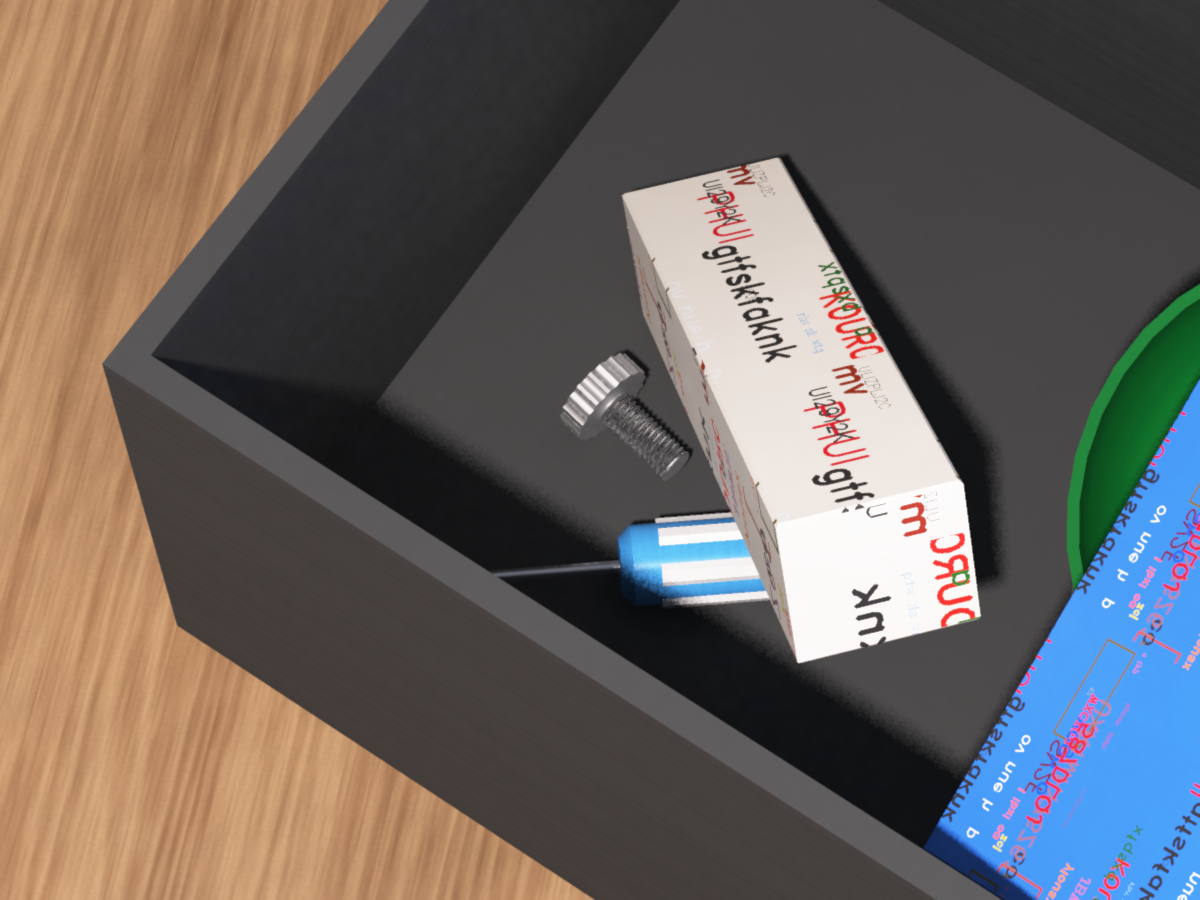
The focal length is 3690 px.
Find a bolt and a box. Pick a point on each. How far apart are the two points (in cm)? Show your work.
Bolt: at (621, 415), depth ≈ 94.7 cm
Box: at (801, 413), depth ≈ 84.6 cm
Gap in the image plane ≈ 4.1 cm
Depth gap = 94.7 - 84.6 = 10.1 cm
Distance = √(gap in the image plane² + depth gap²) = √(4.1² + 10.1²) = 10.9 cm
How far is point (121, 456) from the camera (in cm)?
96.1
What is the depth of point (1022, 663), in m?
0.940
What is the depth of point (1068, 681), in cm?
79.3
